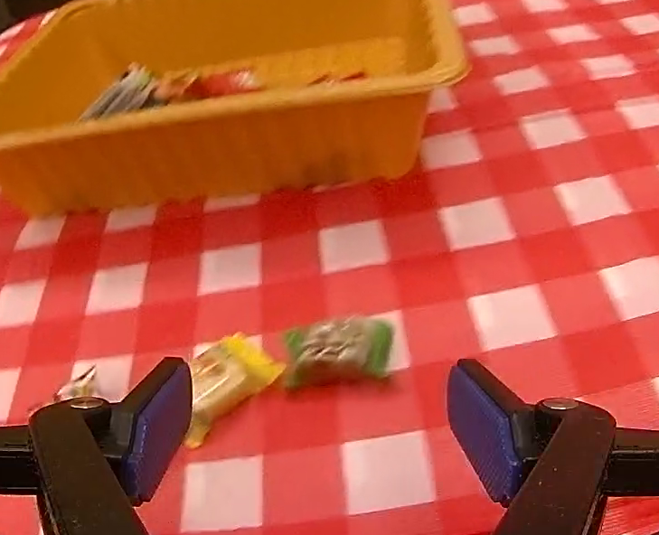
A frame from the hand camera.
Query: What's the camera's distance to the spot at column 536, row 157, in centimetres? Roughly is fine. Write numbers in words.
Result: thirty-one centimetres
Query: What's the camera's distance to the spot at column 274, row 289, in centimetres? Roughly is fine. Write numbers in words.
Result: twenty-nine centimetres
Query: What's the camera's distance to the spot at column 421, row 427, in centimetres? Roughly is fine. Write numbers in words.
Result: twenty-two centimetres
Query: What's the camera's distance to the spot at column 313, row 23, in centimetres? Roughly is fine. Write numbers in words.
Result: forty-three centimetres
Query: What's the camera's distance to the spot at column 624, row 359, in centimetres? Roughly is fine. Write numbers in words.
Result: twenty-three centimetres
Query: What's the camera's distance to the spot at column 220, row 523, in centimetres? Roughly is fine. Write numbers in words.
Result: twenty-one centimetres
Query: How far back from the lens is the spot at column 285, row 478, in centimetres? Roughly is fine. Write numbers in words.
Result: twenty-two centimetres
